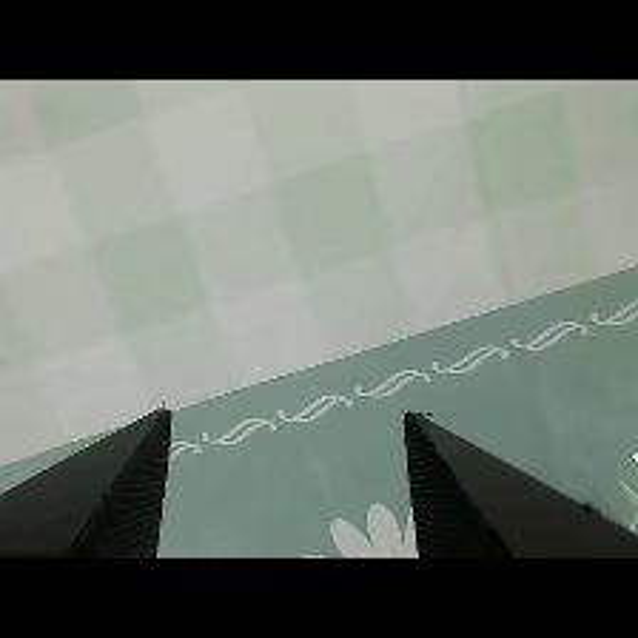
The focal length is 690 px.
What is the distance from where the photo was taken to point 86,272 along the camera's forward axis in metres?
0.28

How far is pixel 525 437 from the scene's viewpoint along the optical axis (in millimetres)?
302

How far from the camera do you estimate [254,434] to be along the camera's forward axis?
297 mm

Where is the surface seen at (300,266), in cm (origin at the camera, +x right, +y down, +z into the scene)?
(0.1, -2.6, 27.9)

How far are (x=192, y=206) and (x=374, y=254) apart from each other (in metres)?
0.08

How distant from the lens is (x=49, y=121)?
0.859ft

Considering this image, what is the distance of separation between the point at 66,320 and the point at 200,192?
0.08 m

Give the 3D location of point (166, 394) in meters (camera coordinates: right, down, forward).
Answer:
(-0.056, 0.028, 0.291)

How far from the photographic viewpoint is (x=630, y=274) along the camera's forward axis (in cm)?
28.4

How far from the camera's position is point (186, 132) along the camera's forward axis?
0.867 ft

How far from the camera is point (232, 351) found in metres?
0.29

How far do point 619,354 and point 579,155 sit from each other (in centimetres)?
8.7

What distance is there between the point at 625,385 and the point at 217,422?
17.7 cm

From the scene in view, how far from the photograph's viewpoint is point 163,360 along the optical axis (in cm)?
28.8

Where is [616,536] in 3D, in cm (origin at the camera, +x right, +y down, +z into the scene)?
(3.5, 2.2, 7.4)

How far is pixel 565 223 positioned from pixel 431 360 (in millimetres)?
78

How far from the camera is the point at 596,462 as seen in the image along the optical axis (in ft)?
1.00

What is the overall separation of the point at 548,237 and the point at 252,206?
12.1 centimetres
